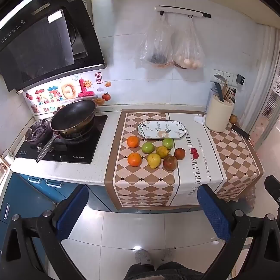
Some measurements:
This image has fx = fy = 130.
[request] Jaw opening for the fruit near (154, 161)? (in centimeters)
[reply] 6.3 centimeters
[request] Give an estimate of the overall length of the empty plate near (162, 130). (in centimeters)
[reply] 29.1 centimeters
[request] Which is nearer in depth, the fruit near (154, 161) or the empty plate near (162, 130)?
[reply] The fruit
